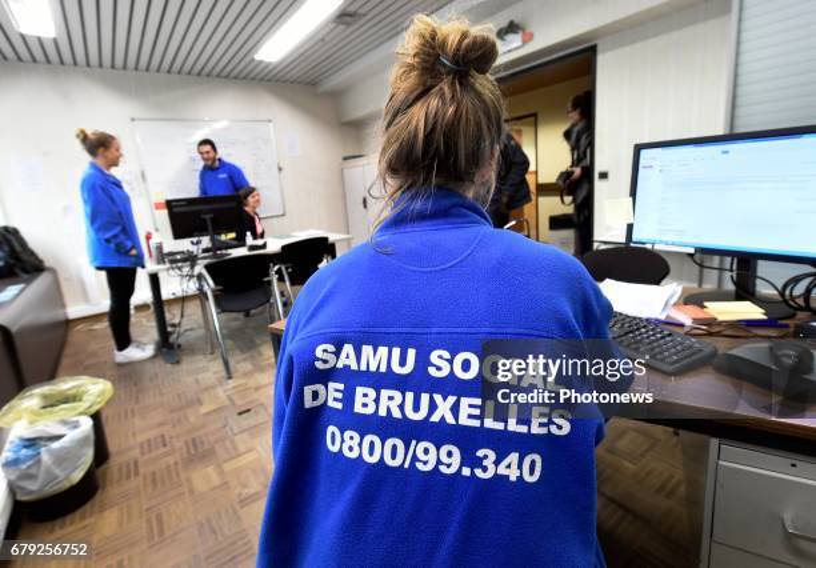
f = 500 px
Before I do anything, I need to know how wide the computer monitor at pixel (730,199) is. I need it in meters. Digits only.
0.473
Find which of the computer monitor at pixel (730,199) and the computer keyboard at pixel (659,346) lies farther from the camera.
computer monitor
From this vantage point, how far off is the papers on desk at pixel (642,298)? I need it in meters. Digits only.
1.359
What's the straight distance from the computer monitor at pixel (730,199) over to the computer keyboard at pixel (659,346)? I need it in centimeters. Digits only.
49.1
